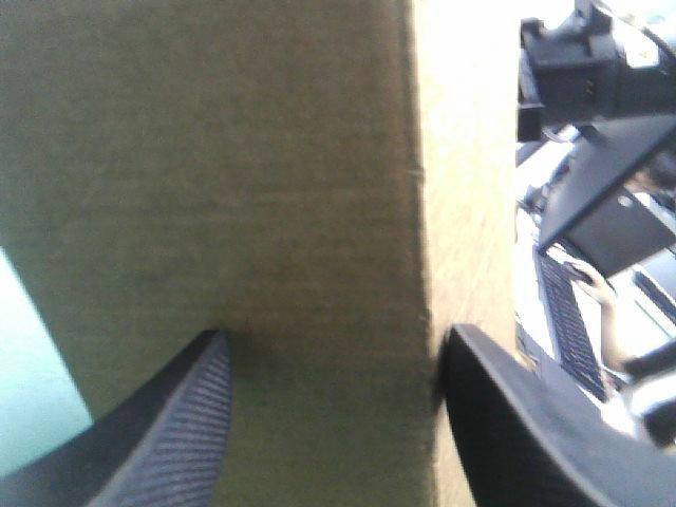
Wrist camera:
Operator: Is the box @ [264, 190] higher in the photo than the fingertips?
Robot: yes
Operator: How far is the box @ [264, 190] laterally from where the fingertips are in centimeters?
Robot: left 1.5cm
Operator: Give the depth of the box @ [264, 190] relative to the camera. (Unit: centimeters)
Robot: approx. 10.1cm
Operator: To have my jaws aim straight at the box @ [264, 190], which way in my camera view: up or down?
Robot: up
